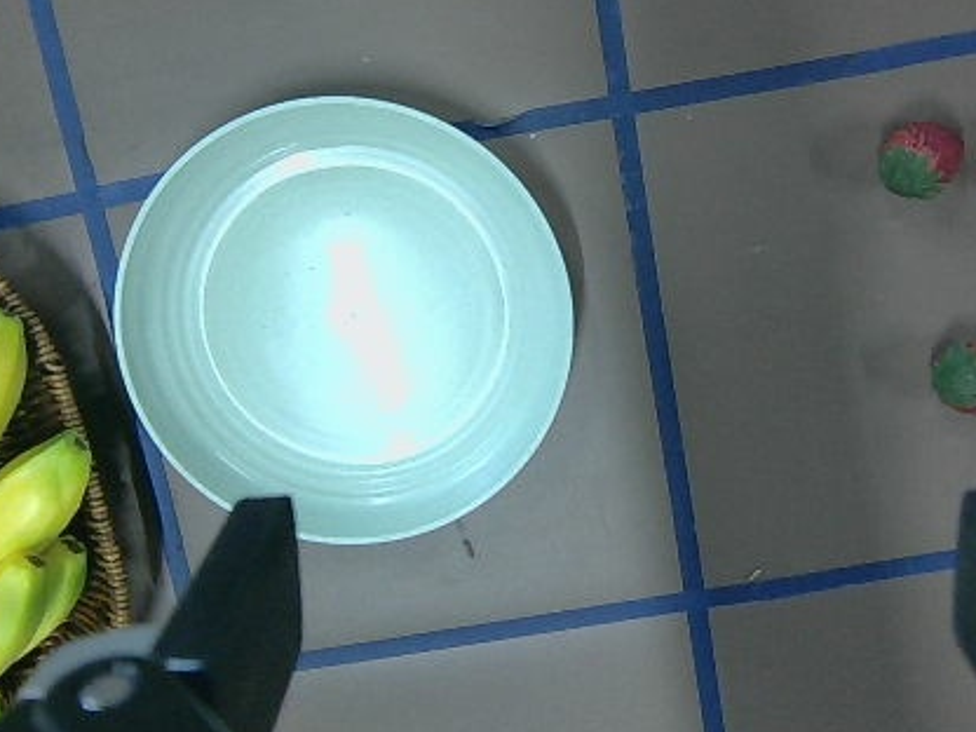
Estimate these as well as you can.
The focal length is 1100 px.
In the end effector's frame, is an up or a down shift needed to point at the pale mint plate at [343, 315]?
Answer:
Down
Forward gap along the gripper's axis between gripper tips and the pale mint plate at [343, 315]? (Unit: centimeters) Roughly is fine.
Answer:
Roughly 32 cm
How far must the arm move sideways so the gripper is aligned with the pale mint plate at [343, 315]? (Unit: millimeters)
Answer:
108 mm to the left
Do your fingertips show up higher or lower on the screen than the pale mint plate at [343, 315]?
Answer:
Lower
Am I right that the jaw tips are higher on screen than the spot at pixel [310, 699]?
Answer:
Yes
